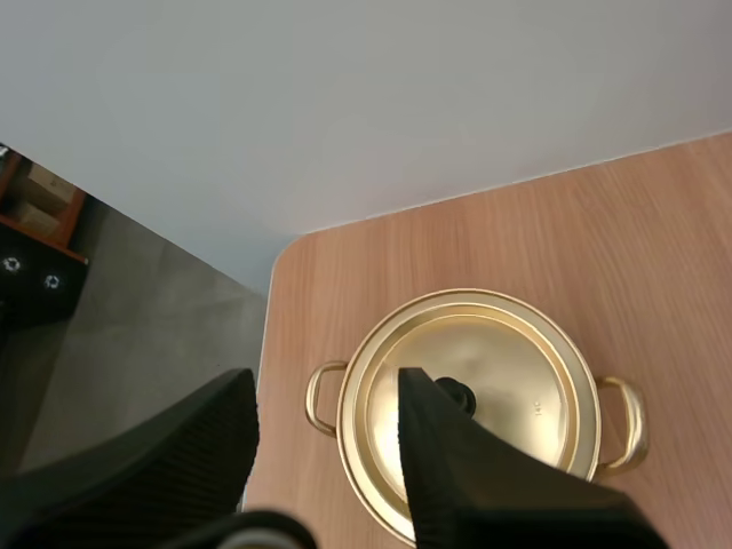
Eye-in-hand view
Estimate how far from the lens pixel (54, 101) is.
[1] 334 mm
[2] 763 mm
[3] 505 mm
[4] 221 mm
[1]
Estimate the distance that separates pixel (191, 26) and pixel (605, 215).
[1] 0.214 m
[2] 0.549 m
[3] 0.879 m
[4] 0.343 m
[4]
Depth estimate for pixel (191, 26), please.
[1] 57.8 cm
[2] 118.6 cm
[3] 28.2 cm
[3]
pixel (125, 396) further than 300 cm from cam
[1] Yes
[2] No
[2]
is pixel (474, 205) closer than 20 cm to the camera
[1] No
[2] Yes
[1]
